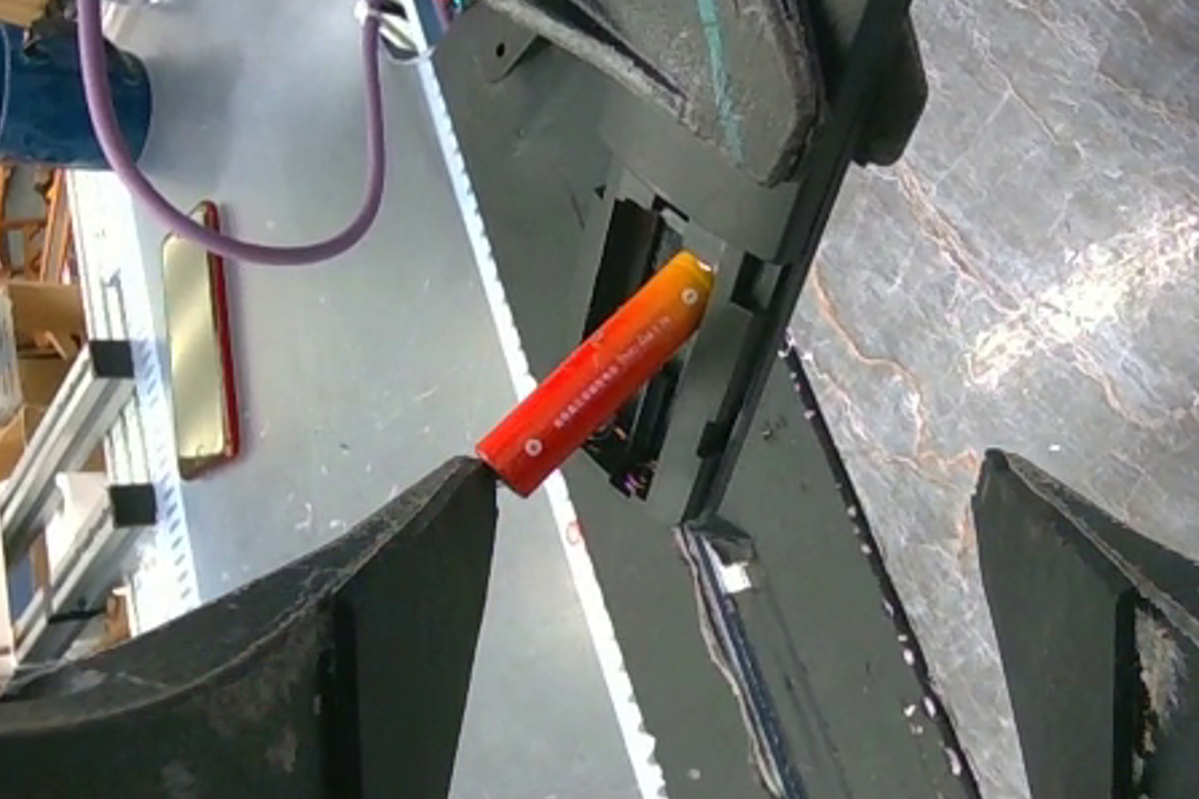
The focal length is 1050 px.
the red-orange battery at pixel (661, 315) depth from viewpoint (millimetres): 151
